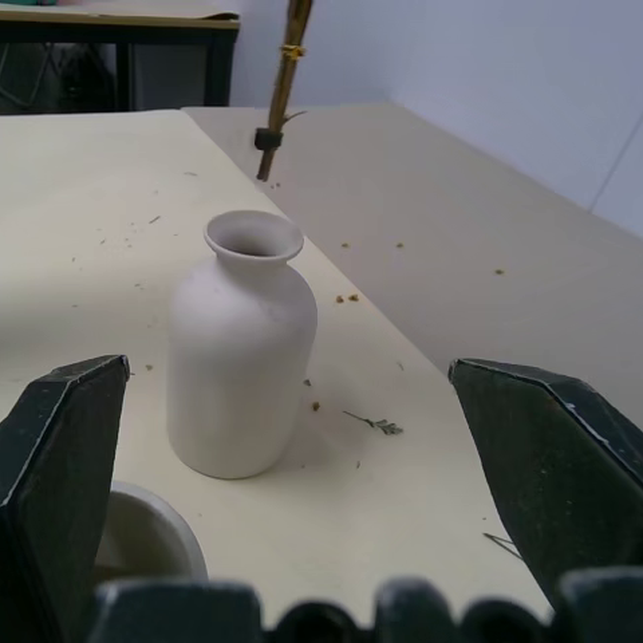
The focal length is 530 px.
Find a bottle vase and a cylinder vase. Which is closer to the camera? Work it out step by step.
Bottle vase: pixel (239, 352), depth ≈ 24.5 cm
Cylinder vase: pixel (148, 529), depth ≈ 15.0 cm
Depths: 15.0 < 24.5
Closer to the camera: cylinder vase
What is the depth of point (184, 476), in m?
0.294
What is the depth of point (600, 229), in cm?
66.7
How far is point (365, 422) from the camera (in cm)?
34.3
